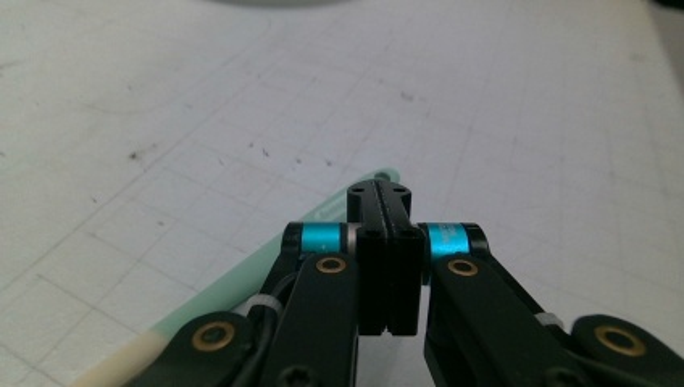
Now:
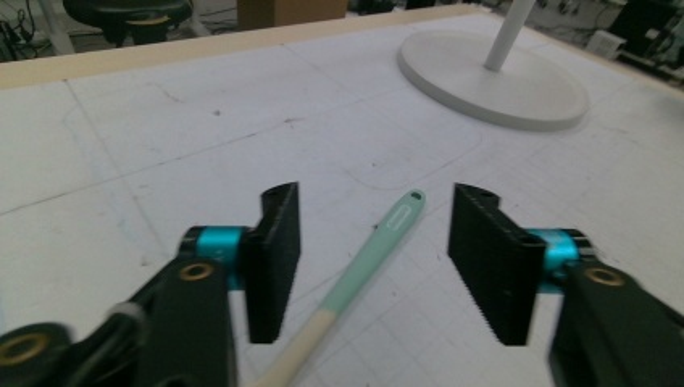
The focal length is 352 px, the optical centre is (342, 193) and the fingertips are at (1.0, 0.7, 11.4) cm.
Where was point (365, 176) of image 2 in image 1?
[117, 104]
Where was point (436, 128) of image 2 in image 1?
[213, 28]
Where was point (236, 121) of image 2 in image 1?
out of view
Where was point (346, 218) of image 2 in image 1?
[88, 159]
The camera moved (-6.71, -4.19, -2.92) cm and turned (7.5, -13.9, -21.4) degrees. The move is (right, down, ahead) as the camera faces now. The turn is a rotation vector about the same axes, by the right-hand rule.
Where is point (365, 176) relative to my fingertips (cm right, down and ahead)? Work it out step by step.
In image 1: (117, 104)
Lens distortion: small
Without the rotation = (117, 104) rotated by (-7.5, 13.9, 21.4) degrees = (259, 106)
Shift in x = 259 - 365 = -106 px
Pixels from centre = 259 - 342 = -83 px
Depth = (focal length * move right - pixels from centre * move ahead) / shift = (352 * (-6.71) - (-83) * (-2.92)) / (-106) = (-2361.92 - 242.36) / (-106) = -2604.28 / (-106) = 24.6 cm
Right of the camera = (x - centre x) * depth / focal length = (365 - 342) * 24.6 / 352 = 1.6 cm
Down from the camera = (y - centre y) * depth / focal length = (176 - 193) * 24.6 / 352 = -1.2 cm
From the fingertips = (right, down, depth) - fingertips = (1.6, -1.2, 24.6) - (1.0, 0.7, 11.4) = (0.6, -1.9, 13.2) cm
Between the fingers? no
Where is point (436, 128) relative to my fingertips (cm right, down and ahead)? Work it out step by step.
In image 1: (213, 28)
Lens distortion: small
Without the rotation = (213, 28) rotated by (-7.5, 13.9, 21.4) degrees = (360, 68)
Shift in x = 360 - 436 = -76 px
Pixels from centre = 360 - 342 = 18 px
Depth = (focal length * move right - pixels from centre * move ahead) / shift = (352 * (-6.71) - 18 * (-2.92)) / (-76) = (-2361.92 - (-52.56)) / (-76) = -2309.36 / (-76) = 30.4 cm
Right of the camera = (x - centre x) * depth / focal length = (436 - 342) * 30.4 / 352 = 8.1 cm
Down from the camera = (y - centre y) * depth / focal length = (128 - 193) * 30.4 / 352 = -5.6 cm
From the fingertips = (right, down, depth) - fingertips = (8.1, -5.6, 30.4) - (1.0, 0.7, 11.4) = (7.1, -6.3, 19.0) cm
Between the fingers? no
